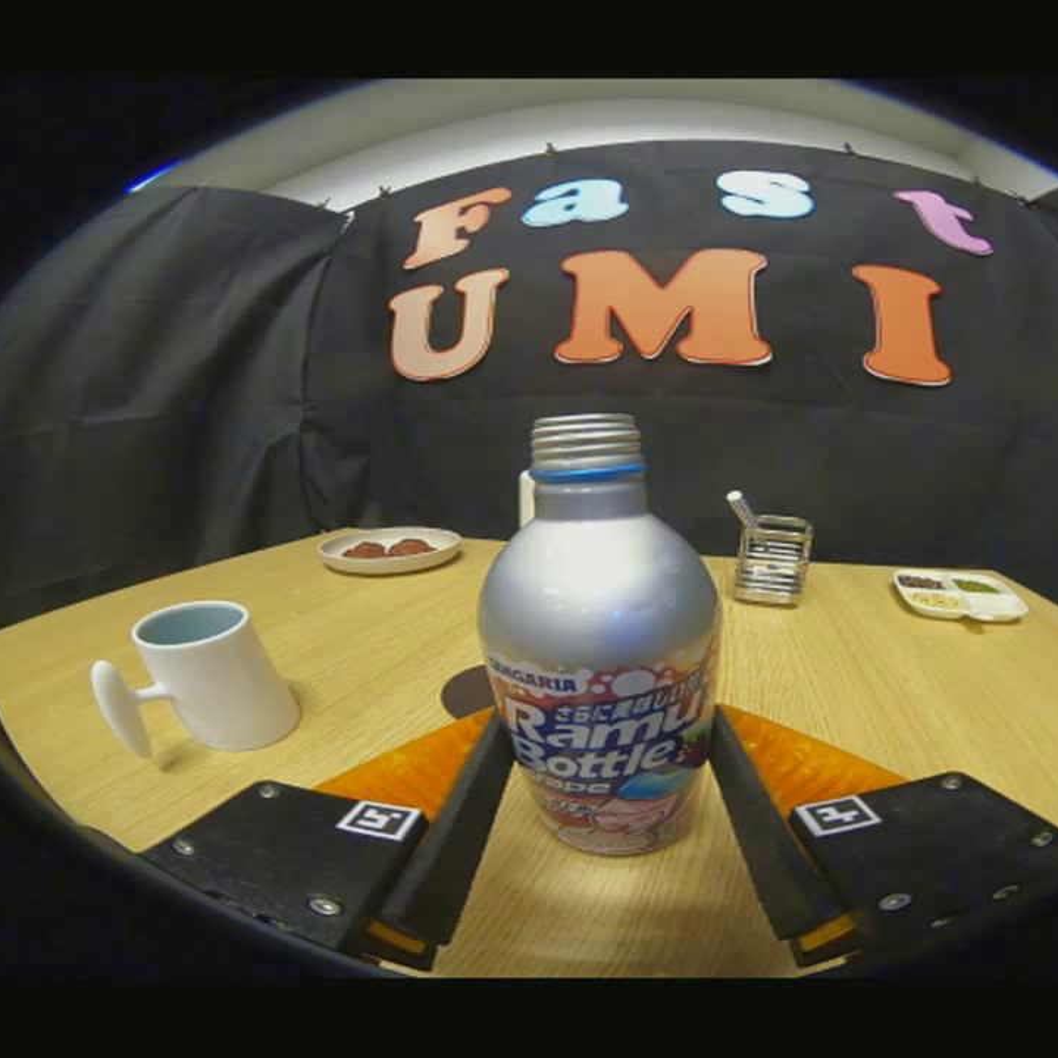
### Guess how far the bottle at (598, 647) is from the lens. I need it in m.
Close to 0.104 metres.

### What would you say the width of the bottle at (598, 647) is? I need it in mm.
Probably around 59 millimetres.

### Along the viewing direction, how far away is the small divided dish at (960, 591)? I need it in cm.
48.7 centimetres.

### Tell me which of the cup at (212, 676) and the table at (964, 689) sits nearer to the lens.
Going with the cup.

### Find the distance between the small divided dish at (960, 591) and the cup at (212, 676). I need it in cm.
Estimated: 73.8 centimetres.

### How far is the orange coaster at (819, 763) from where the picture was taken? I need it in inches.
Depth: 4.0 inches.

